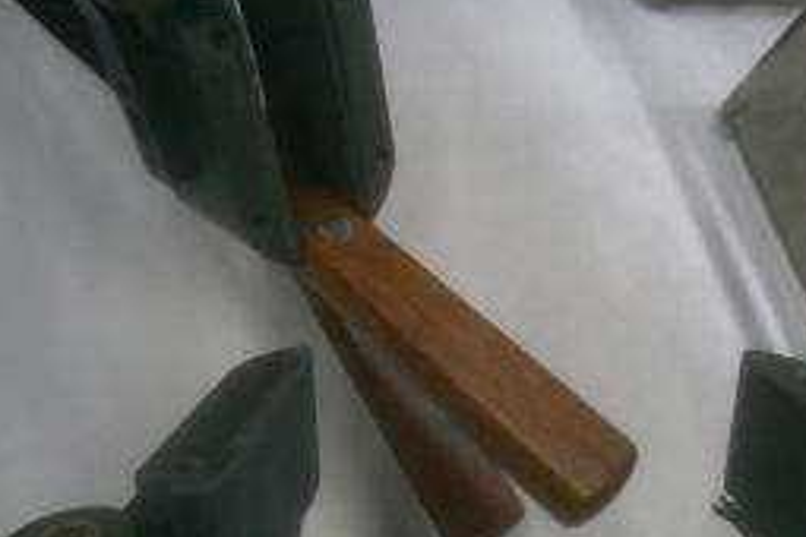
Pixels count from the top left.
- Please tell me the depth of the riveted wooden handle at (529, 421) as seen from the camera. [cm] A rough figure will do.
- 10 cm.
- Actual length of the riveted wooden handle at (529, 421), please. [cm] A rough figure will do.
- 7 cm.
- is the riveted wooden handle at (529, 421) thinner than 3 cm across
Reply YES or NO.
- YES.
